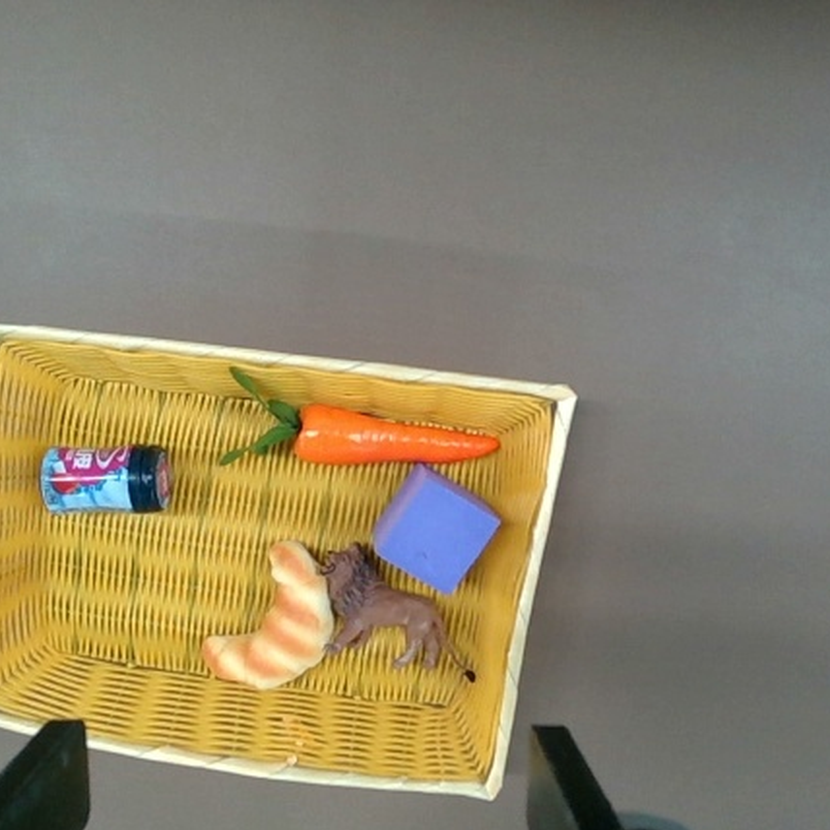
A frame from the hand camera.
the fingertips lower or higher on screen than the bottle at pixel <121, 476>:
Lower
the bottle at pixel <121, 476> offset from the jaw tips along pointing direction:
0.345 meters
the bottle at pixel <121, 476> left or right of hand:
Left
